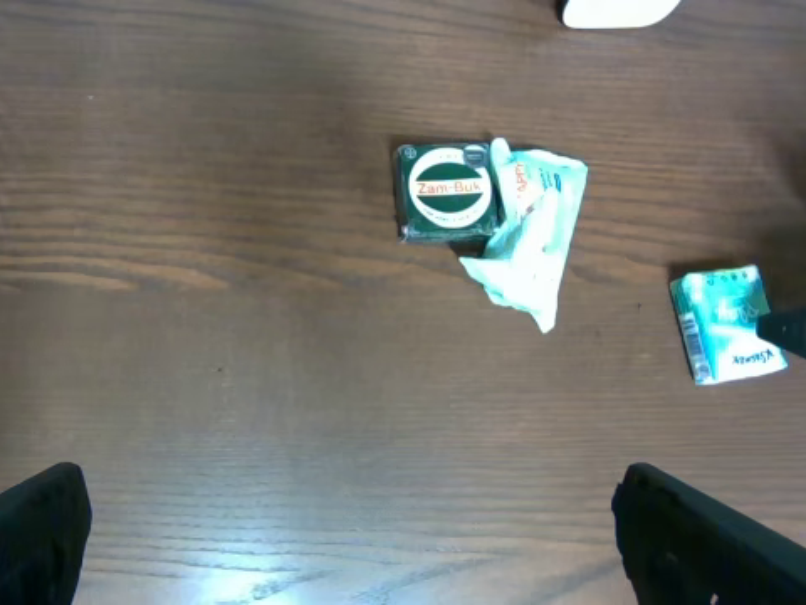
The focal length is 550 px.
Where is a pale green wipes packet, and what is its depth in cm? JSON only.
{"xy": [721, 303], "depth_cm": 37.1}
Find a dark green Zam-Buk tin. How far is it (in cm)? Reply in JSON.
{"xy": [445, 192], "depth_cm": 36.1}
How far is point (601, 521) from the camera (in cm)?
36.2
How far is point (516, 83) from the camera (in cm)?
40.8
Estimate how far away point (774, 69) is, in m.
0.433
